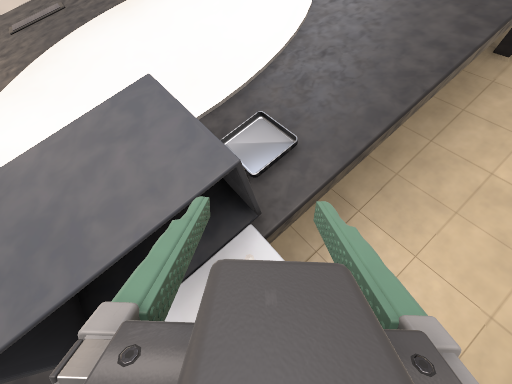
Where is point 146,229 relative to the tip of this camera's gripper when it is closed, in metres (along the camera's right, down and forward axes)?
(-0.123, 0.027, 0.066)

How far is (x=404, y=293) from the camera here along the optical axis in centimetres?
8.3

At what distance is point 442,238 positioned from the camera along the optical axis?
1.042 metres

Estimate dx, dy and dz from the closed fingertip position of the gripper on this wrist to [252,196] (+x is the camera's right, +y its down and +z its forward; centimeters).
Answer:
(-1.0, -0.6, 17.0)

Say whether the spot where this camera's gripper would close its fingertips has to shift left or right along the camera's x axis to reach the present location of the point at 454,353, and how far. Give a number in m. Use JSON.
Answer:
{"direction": "right", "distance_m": 0.053}

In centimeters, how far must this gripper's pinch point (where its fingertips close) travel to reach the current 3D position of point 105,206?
20.4

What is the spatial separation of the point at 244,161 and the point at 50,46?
1071 mm

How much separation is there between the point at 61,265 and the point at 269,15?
0.801 meters

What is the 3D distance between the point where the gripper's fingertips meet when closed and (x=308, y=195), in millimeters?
265

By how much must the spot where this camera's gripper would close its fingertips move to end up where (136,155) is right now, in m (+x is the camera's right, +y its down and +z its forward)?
(-0.162, -0.061, 0.118)

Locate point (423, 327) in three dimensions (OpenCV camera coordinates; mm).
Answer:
(53, 43, 68)

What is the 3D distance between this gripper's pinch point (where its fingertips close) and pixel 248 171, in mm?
278

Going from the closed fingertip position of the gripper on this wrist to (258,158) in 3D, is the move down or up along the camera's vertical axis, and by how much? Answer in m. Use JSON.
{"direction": "up", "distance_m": 0.085}

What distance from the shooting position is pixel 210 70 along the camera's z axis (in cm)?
59.5

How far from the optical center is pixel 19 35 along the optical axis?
100.6 cm

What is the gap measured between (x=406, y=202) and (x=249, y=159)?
105.9cm

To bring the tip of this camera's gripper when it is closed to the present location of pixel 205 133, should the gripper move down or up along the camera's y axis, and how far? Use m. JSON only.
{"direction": "up", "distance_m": 0.089}

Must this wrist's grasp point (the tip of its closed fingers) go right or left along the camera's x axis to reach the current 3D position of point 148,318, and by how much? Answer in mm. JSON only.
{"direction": "left", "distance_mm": 41}

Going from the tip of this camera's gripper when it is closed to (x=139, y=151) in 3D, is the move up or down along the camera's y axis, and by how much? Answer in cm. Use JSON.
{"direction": "up", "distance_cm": 6.7}

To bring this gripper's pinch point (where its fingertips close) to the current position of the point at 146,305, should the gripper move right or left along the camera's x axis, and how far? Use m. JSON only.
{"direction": "left", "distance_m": 0.042}
